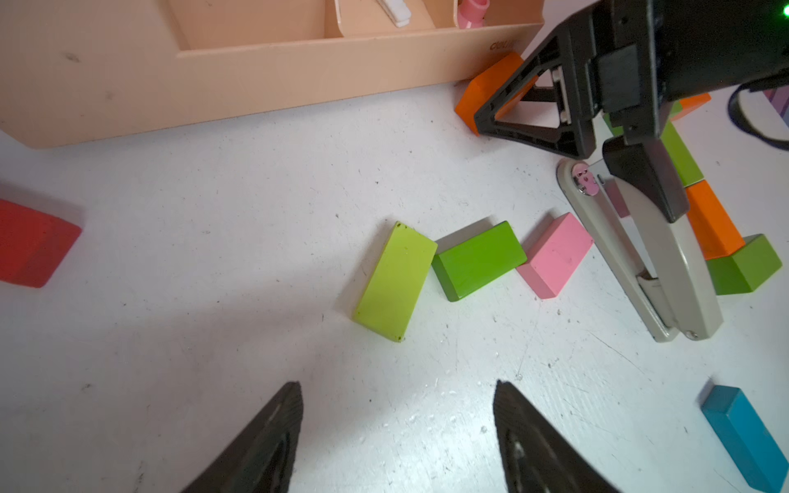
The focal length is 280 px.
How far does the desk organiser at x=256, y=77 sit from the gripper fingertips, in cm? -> About 16.0 cm.
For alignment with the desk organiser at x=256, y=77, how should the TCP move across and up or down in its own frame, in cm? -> Left 7.4 cm, then up 9.5 cm.
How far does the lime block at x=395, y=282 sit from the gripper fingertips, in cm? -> About 6.7 cm.
